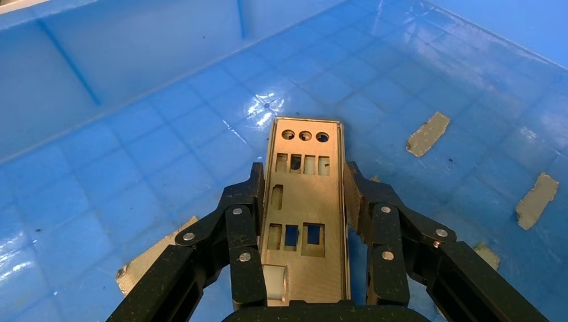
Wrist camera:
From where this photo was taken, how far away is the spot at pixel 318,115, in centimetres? Approx. 21.6cm.
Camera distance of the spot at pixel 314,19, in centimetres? Approx. 28.5cm.
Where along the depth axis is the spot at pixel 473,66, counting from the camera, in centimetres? Approx. 24.8cm.
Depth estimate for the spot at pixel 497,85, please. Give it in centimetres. Approx. 23.4cm.
